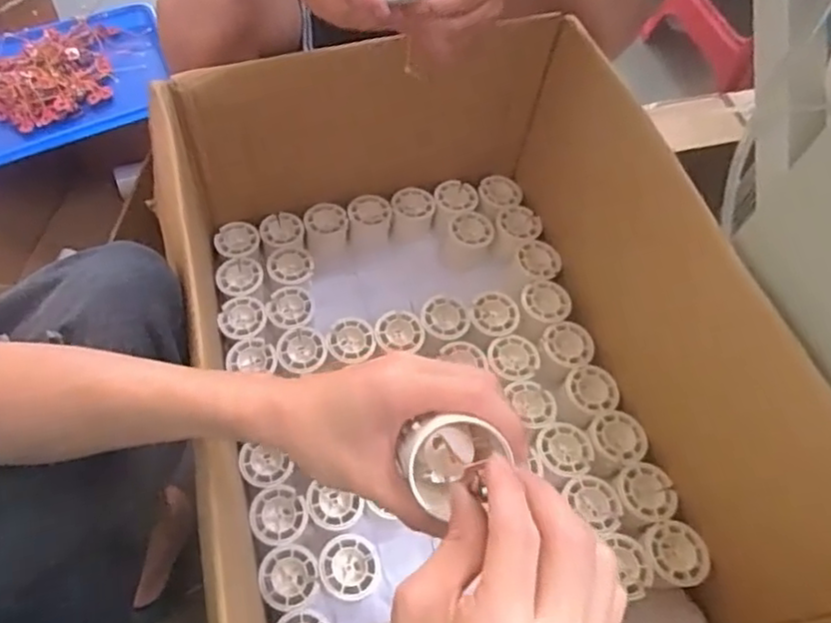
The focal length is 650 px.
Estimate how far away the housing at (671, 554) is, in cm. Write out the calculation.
Edges: (662, 521), (694, 586)
Actual size ≈ 6.8 cm
Size in the image = √((694 - 662)² + (586 - 521)²) = 72 px
Distance = focal length × actual size / size in the image = 650 × 6.8 / 72 = 61.4 cm
